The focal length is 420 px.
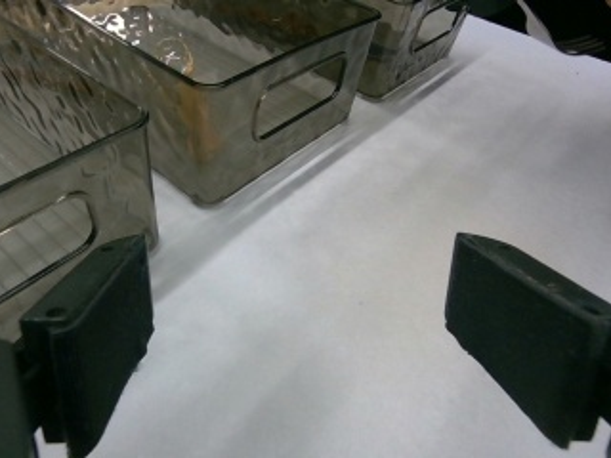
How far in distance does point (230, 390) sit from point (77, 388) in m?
0.112

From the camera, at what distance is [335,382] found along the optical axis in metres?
0.177

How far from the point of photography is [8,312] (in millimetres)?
146

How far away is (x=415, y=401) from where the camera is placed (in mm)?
178

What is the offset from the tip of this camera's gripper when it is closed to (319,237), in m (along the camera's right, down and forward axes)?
(0.009, -0.003, 0.118)

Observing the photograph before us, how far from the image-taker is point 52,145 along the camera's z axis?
23.7 cm

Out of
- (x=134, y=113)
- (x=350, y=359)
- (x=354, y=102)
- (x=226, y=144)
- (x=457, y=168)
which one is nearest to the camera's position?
(x=134, y=113)

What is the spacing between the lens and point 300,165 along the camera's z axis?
273mm

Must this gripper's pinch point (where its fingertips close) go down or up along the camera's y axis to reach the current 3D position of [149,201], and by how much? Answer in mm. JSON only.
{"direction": "up", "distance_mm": 20}

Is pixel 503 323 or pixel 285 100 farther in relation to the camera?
pixel 285 100

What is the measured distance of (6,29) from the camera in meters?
0.196

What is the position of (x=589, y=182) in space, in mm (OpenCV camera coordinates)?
(202, -34, 315)

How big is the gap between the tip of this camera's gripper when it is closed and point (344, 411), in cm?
8.8

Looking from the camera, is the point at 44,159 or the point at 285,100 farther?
the point at 285,100

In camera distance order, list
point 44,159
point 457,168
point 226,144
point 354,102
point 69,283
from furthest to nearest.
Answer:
point 354,102
point 457,168
point 44,159
point 226,144
point 69,283

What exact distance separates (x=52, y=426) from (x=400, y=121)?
0.312 meters

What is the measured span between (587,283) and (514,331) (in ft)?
0.648

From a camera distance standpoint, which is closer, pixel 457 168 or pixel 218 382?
pixel 218 382

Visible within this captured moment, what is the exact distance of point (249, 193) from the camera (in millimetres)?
246

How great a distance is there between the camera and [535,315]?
0.078 meters

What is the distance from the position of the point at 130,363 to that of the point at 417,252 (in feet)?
0.599

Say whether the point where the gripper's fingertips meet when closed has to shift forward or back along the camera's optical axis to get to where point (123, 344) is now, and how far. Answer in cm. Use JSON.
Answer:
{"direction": "back", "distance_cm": 3.5}

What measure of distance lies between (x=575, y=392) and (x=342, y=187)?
0.658ft

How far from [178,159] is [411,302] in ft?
0.465

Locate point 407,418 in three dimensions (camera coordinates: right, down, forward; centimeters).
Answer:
(4.1, 7.7, 17.2)

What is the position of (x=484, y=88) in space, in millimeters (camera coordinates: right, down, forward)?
(163, -129, 395)

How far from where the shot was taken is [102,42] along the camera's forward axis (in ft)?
0.669
